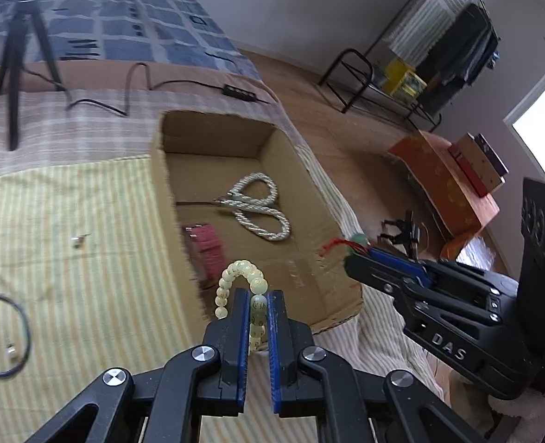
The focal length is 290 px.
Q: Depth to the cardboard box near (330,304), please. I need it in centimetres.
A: 30.9 cm.
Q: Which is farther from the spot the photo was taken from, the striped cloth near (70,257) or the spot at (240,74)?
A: The spot at (240,74).
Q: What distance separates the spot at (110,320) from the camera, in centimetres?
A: 19.8 cm.
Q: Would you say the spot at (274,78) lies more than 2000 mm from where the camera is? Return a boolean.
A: False
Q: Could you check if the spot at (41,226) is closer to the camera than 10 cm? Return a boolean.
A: False
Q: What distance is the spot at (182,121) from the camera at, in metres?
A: 0.303 m.
